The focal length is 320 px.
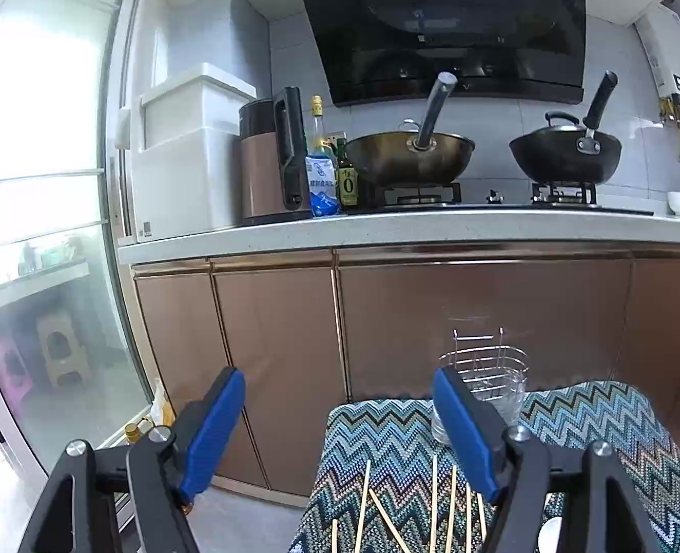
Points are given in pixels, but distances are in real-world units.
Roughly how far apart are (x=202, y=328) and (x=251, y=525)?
60.5 cm

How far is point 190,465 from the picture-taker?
0.07m

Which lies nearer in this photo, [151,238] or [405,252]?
[405,252]

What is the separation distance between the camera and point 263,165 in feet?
1.85

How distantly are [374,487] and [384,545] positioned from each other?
9.7 cm

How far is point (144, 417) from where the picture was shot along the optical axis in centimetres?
77.7

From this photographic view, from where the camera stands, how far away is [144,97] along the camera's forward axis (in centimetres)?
54.5

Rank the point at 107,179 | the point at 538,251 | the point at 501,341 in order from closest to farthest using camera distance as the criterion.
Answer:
the point at 538,251
the point at 501,341
the point at 107,179

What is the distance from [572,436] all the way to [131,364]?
1.20 m

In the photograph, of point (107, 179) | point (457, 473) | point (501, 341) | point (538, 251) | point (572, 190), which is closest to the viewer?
point (457, 473)

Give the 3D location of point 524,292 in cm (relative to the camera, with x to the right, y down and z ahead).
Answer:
(30.8, 2.5, 46.1)

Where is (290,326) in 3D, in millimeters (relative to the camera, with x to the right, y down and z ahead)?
(-92, 92, 578)

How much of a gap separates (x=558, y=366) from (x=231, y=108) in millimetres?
871

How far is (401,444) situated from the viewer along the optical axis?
0.43 metres

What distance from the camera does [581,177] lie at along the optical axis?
55.4 centimetres

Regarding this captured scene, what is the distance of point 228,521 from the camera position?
26.70 inches

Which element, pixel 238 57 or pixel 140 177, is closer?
pixel 140 177

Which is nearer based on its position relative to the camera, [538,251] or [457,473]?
[457,473]

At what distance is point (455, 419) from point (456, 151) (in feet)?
2.17

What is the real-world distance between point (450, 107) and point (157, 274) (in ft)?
3.28

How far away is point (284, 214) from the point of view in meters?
0.58

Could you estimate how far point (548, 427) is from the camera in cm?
38.9

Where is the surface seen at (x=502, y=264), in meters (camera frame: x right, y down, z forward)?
(0.261, -0.020, 0.459)
